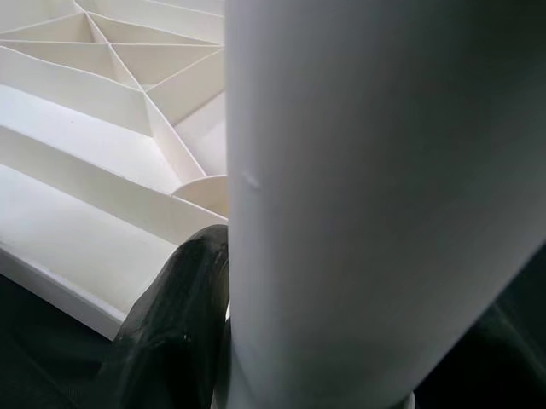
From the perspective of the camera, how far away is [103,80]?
0.660ft

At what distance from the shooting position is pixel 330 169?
1.65 inches

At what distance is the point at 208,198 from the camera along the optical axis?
0.491ft

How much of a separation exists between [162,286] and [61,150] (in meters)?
0.124

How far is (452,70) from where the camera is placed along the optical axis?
0.115ft

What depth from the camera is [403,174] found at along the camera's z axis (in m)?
0.041

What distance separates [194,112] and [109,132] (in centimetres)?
5.2

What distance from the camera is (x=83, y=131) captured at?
0.666 ft

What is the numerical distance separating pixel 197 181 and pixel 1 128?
0.103 meters

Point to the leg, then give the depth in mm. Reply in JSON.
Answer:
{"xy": [384, 196], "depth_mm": 42}

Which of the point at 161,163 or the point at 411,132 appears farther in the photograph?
the point at 161,163

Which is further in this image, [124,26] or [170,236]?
[124,26]

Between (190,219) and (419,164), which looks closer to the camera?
(419,164)

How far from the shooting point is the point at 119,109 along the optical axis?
0.205 meters

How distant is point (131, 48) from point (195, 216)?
14.6 centimetres

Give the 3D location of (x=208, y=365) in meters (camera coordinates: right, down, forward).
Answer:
(-0.011, 0.029, 0.060)

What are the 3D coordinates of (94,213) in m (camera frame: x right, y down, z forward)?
(-0.087, 0.006, 0.168)

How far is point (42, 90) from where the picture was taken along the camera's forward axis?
21.9 cm
